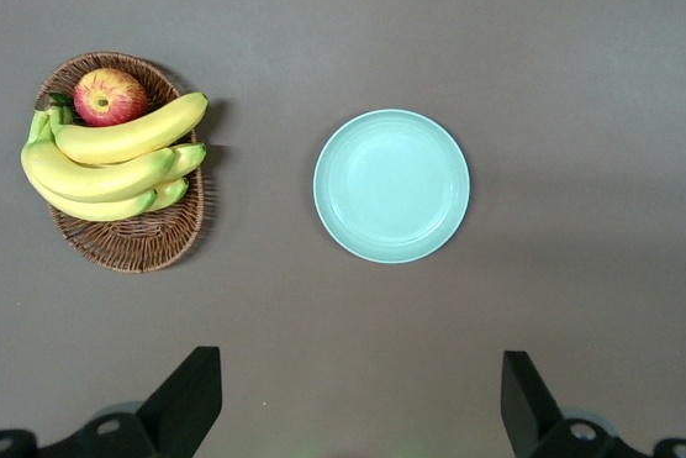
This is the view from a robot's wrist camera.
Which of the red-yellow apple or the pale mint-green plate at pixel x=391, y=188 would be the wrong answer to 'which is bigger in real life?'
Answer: The red-yellow apple
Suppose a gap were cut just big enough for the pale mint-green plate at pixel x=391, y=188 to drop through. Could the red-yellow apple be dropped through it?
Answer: Yes
